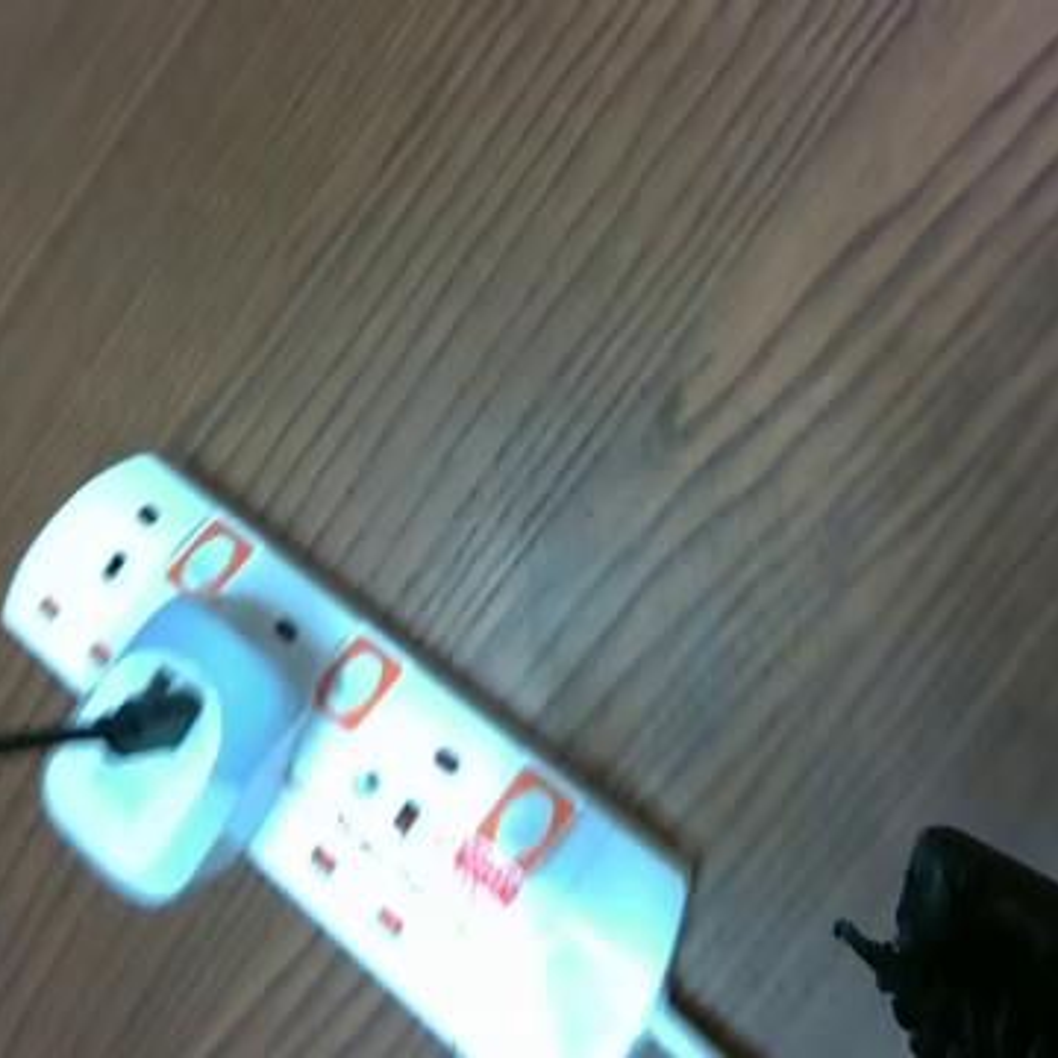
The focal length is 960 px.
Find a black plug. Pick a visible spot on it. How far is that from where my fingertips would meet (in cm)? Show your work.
Where the fingertips would meet: at (441, 875), depth ≈ 9.5 cm
Black plug: at (148, 724), depth ≈ 22.1 cm
Ahead = object depth - fingertip depth = 22.1 - 9.5 = 12.6 cm
Right of the fingertips ≈ -6.8 cm
Down from the fingertips ≈ 1.1 cm
Straight-line distance = sqrt(ahead^2 + right^2 + down^2) = sqrt(12.6^2 + (-6.8)^2 + 1.1^2) = 14.4 cm
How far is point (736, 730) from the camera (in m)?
0.24
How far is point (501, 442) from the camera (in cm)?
26.7
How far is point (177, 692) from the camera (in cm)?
22.1
